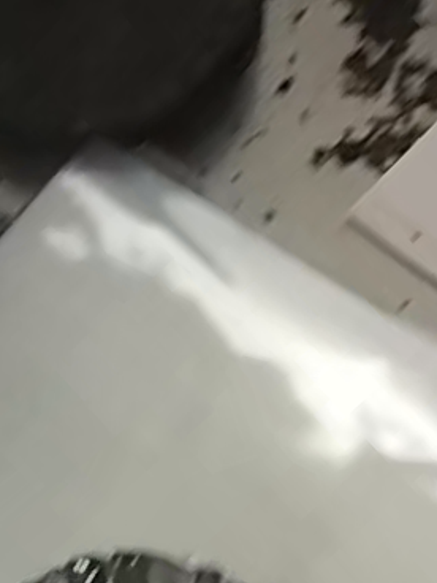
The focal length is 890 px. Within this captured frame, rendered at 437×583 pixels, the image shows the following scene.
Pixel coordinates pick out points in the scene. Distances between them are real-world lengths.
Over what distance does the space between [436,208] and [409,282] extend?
0.165 ft

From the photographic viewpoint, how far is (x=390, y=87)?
0.577 metres

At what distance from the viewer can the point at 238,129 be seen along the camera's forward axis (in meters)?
0.570

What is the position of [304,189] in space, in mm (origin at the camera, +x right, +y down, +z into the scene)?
(52, -60, 542)

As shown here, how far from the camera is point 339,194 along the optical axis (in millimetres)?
539

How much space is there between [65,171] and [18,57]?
8.0 cm

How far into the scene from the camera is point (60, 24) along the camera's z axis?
22.35 inches

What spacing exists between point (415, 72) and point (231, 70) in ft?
0.383

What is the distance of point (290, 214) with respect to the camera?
53.5cm

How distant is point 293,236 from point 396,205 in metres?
0.064

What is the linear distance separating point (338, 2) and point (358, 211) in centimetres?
15.7

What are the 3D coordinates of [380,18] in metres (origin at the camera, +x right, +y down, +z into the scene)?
(0.106, -0.175, 0.600)

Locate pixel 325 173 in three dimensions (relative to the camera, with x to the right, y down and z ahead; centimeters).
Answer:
(6.5, -7.0, 54.7)

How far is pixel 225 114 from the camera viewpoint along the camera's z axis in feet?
1.923

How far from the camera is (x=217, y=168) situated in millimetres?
556

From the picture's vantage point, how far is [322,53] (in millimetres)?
589

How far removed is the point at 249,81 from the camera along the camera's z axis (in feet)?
1.927
